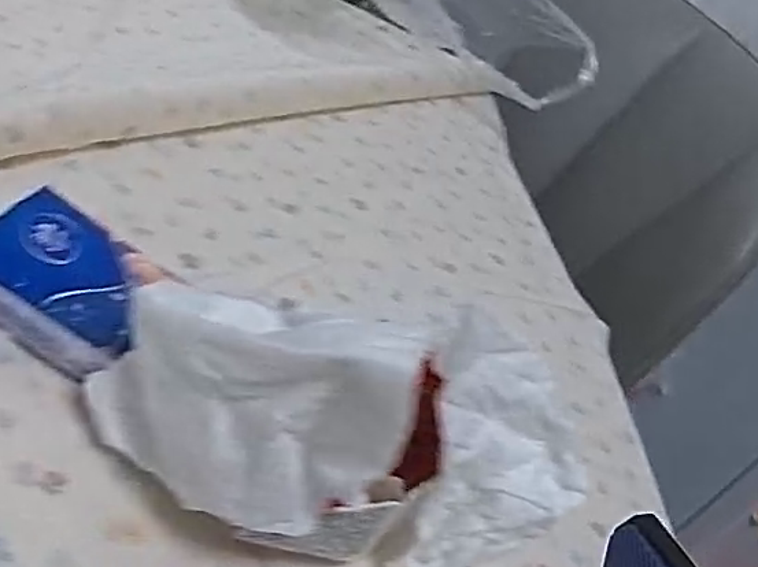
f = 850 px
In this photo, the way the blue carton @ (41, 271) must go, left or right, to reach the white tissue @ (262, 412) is right.
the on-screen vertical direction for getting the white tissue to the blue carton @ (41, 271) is up
